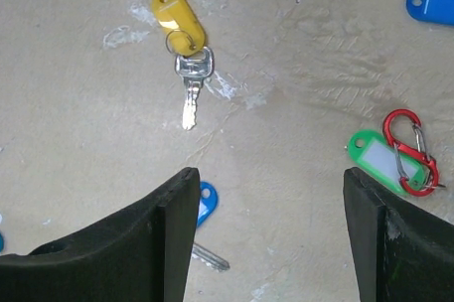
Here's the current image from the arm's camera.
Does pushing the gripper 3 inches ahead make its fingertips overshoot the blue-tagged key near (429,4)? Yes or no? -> no
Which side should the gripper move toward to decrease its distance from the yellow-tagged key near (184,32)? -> left
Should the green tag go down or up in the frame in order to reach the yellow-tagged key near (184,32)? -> up
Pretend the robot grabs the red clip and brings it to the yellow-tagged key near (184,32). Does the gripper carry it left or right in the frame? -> left
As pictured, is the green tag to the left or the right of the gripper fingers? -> right
